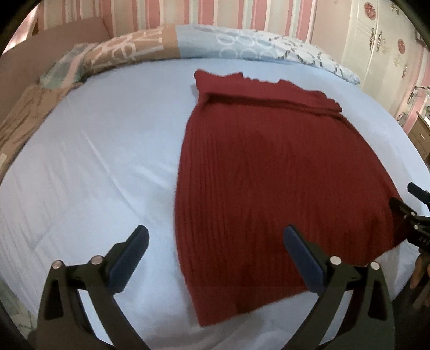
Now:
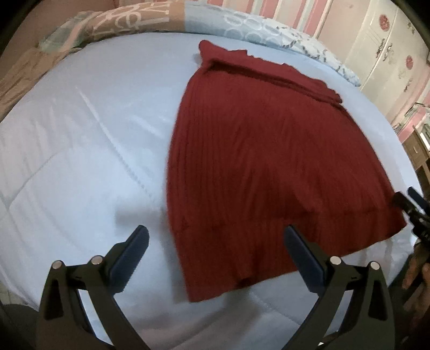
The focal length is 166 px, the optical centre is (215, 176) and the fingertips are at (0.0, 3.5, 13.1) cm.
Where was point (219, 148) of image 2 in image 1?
[220, 192]
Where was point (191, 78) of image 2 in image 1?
[190, 117]
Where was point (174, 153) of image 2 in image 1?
[179, 202]
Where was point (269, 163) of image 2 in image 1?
[268, 199]
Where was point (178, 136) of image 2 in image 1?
[182, 185]
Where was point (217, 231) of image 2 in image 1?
[222, 271]
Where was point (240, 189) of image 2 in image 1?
[241, 231]
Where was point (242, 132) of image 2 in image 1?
[241, 170]
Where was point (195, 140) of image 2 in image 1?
[198, 188]
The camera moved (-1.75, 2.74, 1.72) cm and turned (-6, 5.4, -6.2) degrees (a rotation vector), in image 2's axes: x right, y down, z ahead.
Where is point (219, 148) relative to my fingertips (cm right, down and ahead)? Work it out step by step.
Same point in image 1: (220, 192)
Lens distortion: small
Corrected for the turn = (220, 192) rotated by (6, -5.4, 6.2) degrees = (204, 174)
Parallax in y = 174 - 148 = 26 px
Pixels from centre = 174 - 176 = -2 px
Depth = (focal length · move down - pixels from centre · move ahead) / parallax = (166 · 2.74 - (-2) · 1.72) / 26 = (454.84 - (-3.44)) / 26 = 458.28 / 26 = 17.6 cm
Right of the camera = (x - centre x) · depth / focal length = (219 - 215) · 17.6 / 166 = 0.4 cm
Down from the camera = (y - centre y) · depth / focal length = (148 - 176) · 17.6 / 166 = -3.0 cm
Offset = (right, down, depth) - fingertips = (0.4, -3.0, 17.6) - (0.0, 3.5, 13.1) = (0.4, -6.5, 4.5) cm
Between the fingers? no
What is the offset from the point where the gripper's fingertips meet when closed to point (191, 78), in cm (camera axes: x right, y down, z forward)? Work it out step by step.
Same point in image 1: (190, 117)
Lens distortion: too large to triangulate
Depth ≈ 24.7 cm
Right of the camera ≈ -4.0 cm
Down from the camera ≈ -16.8 cm
Offset = (right, down, depth) - fingertips = (-4.0, -16.8, 24.7) - (0.0, 3.5, 13.1) = (-4.0, -20.3, 11.6) cm
Between the fingers? no
